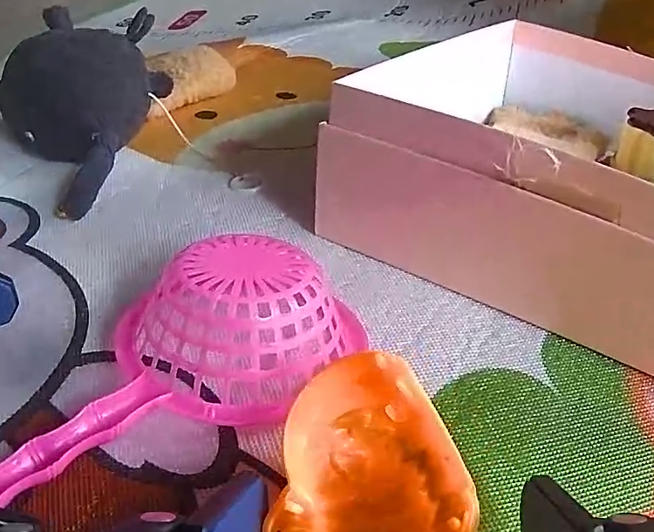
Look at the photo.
> Depth reading at the pink box at pixel (583, 242)?
About 20.3 cm.
> Going by depth from the camera, is the orange toy cup at pixel (383, 486) the nearer one relative to the black plush toy at pixel (78, 102)? Write 1 for yes and 0 for no.
1
> Give the depth of the pudding toy at pixel (653, 146) relative to the camera.
About 30.1 cm.
> Which is closer to the camera if you compare the point at (652, 388) and the point at (221, 105)?
The point at (652, 388).
